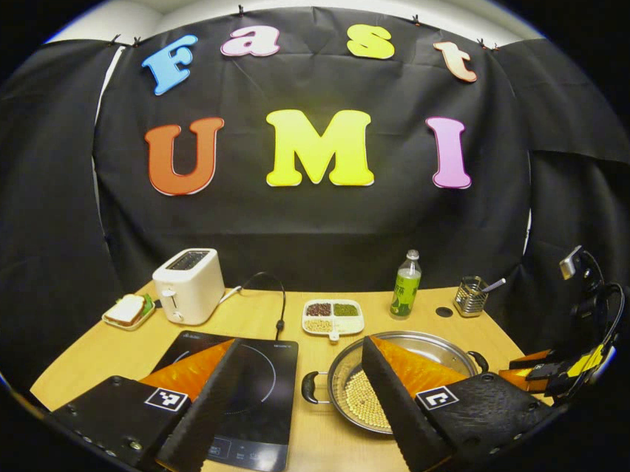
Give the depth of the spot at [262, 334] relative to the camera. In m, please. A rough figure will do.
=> 0.49 m
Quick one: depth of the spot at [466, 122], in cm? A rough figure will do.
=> 64 cm
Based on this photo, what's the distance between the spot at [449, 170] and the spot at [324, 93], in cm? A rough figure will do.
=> 51 cm
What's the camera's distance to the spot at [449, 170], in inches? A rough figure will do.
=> 27 in
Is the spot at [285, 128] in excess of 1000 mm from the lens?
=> no
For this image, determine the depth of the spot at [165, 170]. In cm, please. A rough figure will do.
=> 66 cm
